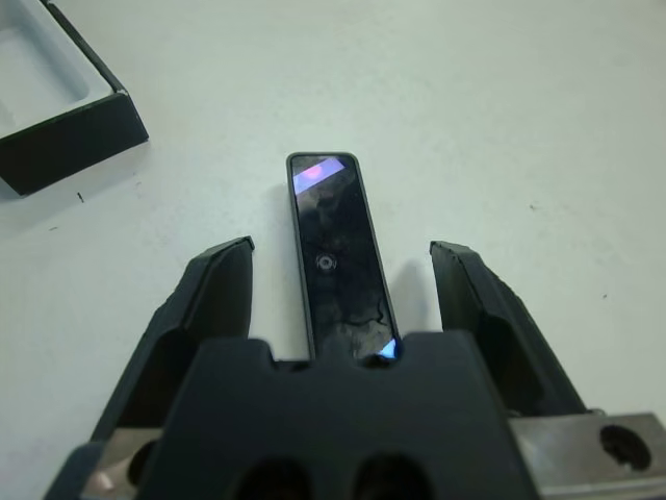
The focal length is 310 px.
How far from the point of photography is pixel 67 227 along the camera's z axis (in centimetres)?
9.0

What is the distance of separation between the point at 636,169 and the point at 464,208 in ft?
0.310

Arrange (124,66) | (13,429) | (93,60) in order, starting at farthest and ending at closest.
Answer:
(124,66)
(93,60)
(13,429)

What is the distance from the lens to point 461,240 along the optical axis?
0.360 feet

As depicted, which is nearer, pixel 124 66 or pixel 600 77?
pixel 124 66

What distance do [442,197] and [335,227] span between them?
4.5 centimetres

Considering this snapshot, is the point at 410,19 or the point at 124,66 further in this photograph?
the point at 410,19

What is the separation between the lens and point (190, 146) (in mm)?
107

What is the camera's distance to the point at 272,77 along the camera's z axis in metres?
0.125

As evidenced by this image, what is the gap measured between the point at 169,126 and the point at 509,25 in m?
0.181

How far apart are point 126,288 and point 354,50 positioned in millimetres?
132

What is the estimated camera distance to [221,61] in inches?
4.88

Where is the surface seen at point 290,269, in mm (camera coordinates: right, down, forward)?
(-17, 1, 98)

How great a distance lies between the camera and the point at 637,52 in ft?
0.578

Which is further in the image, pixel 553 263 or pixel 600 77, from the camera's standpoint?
pixel 600 77

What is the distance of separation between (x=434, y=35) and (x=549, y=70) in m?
0.062

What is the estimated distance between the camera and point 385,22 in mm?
149

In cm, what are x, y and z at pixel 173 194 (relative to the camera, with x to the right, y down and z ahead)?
(-5.5, -2.4, 9.9)

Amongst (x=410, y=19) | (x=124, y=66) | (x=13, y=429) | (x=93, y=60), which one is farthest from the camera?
(x=410, y=19)

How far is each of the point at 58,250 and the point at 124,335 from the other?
33mm

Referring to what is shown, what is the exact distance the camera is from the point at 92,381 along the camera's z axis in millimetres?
77

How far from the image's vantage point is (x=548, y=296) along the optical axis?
10.7cm

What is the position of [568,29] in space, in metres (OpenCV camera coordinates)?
(0.130, -0.137, 0.173)
